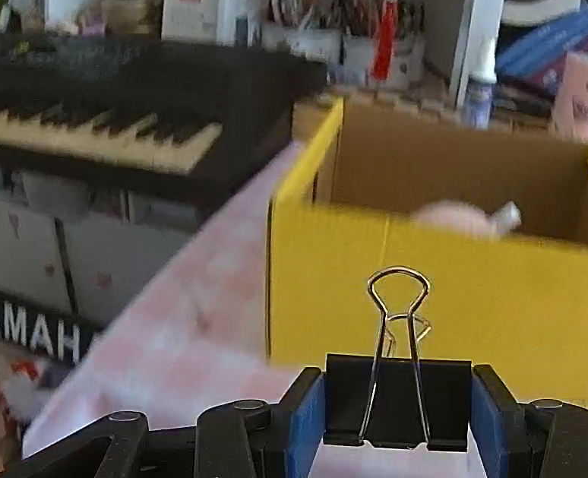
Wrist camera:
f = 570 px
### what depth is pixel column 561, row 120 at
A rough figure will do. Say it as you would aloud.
Sixty-one centimetres

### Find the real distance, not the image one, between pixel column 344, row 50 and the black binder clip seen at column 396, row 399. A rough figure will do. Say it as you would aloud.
Eighty-nine centimetres

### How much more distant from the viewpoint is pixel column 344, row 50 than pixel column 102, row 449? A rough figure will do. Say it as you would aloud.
Eighty-five centimetres

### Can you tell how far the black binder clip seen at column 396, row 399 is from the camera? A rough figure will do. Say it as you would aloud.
Twelve centimetres

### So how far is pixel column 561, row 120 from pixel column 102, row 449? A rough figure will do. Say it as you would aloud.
Sixty-five centimetres

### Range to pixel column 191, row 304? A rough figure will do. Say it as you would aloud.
Forty-one centimetres

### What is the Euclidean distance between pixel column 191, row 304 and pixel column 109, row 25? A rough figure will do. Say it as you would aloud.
Eighty-one centimetres

